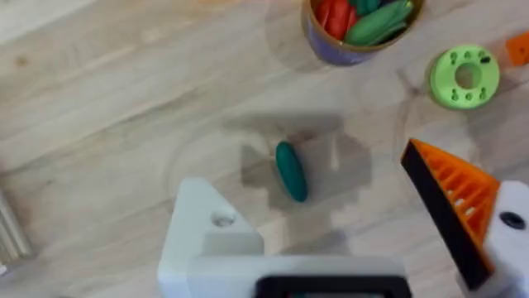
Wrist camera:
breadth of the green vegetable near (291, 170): 1.5 in
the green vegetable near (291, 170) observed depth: 17.4 in
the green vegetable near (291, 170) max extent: 3.7 in
